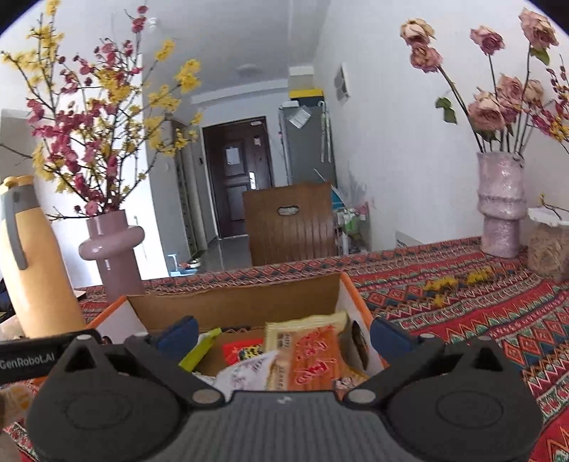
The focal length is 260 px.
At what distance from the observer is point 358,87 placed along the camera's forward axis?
1.567m

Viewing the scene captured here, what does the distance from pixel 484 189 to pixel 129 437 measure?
0.662 meters

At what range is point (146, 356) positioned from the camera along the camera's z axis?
70 mm

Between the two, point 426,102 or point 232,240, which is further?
point 232,240

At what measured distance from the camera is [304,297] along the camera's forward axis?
13.47 inches

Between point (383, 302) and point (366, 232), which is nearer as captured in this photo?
point (383, 302)

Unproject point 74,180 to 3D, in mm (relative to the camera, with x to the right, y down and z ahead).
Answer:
(-349, -127, 322)

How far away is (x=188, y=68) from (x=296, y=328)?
1.183 feet

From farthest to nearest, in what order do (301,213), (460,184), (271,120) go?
(271,120)
(301,213)
(460,184)

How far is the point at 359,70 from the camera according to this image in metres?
1.442

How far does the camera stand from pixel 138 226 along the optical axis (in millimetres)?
463

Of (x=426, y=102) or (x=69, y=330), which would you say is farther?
(x=426, y=102)

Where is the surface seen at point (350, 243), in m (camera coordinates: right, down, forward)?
(0.519, -0.107, 2.070)

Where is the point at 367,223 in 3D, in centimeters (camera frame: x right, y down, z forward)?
(64.4, -25.7, 198.8)

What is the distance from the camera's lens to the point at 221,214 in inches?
183.09

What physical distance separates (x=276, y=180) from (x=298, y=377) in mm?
4504

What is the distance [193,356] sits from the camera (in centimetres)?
25.7

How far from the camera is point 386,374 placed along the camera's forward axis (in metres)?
0.064

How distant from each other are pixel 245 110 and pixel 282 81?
83.2 cm

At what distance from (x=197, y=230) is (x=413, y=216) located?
319.0 centimetres

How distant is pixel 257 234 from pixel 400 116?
93.6cm

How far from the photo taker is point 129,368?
7.1 centimetres

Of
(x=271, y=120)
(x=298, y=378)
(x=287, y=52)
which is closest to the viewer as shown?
(x=298, y=378)
